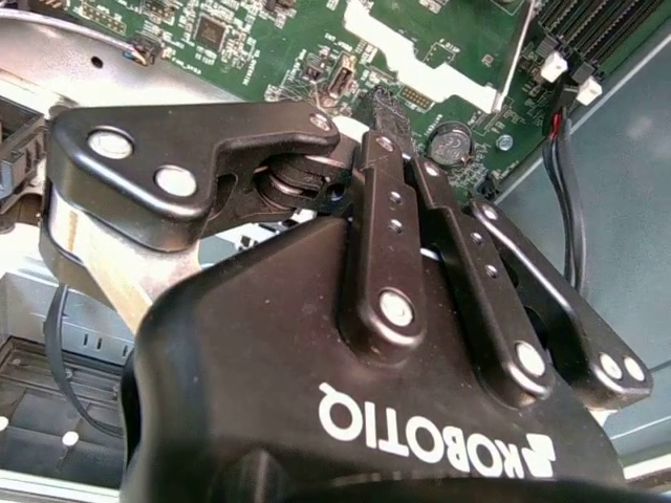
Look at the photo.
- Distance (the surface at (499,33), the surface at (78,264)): 7.0 inches.
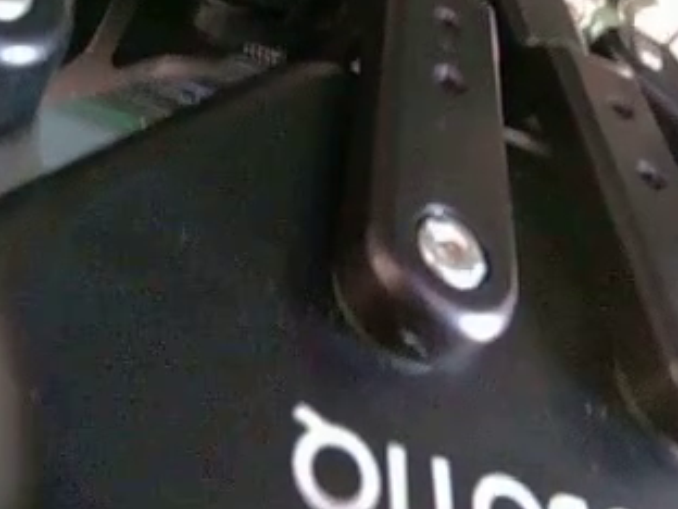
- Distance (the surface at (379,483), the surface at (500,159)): 1.3 inches.
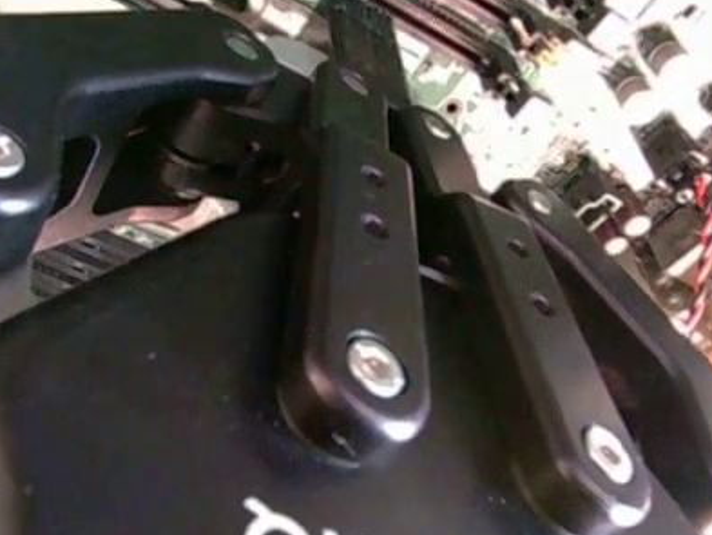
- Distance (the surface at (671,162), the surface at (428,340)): 4.4 inches.
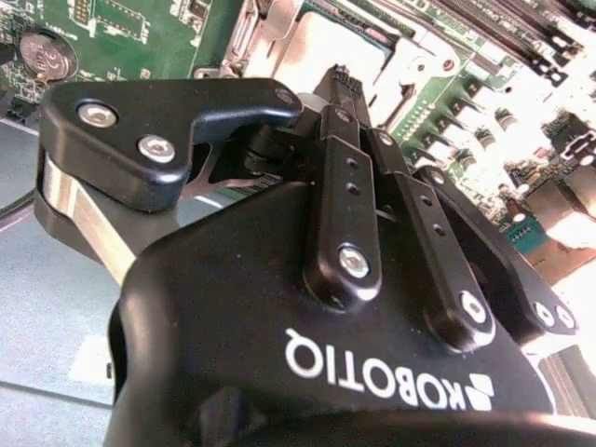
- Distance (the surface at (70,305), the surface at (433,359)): 5.3 inches.
